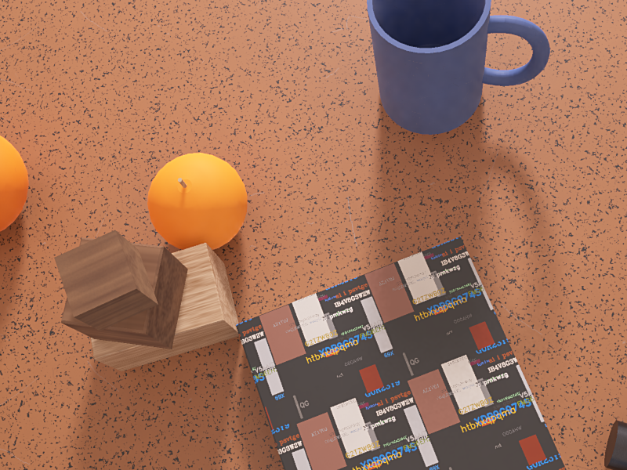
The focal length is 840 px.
Which has the lower depth value, the block at 105,281 or point 443,364? The block at 105,281
depth check: point 27,3 beyond point 198,297? Yes
Along the viewing direction, how far away is the mug at 444,72, in centimeters? About 47.2 cm
Which is more close to camera, point 304,449 or point 163,10? Point 304,449
